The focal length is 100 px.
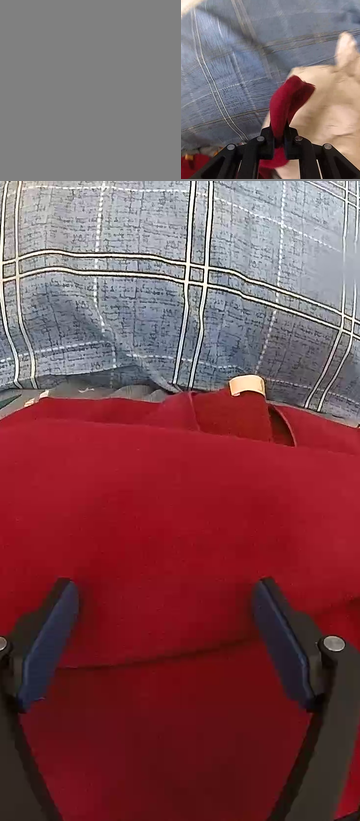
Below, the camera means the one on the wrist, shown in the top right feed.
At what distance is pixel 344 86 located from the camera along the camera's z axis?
145 mm

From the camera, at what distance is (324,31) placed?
0.178 meters

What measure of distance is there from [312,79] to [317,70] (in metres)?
0.023

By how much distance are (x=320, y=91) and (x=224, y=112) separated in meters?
0.207

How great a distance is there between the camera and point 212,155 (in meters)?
0.220

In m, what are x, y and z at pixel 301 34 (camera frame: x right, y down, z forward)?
(0.066, -0.120, 0.177)

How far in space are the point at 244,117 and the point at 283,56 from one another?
0.154 meters

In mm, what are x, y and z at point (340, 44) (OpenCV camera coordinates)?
(186, -129, 191)

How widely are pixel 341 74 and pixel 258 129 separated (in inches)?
9.22

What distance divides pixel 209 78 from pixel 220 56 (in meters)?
0.054

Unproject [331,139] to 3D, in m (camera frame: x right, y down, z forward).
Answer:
(0.113, 0.092, 0.135)

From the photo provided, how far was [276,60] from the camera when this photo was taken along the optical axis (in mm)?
178

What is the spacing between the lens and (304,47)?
0.602ft

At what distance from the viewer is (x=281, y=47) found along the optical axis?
0.177 metres

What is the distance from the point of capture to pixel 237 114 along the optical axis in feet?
0.670

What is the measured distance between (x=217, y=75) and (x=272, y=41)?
132 millimetres

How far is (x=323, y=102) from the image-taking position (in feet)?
0.516

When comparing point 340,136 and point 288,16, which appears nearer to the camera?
point 340,136

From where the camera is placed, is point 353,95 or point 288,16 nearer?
point 353,95

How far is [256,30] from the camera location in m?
0.164
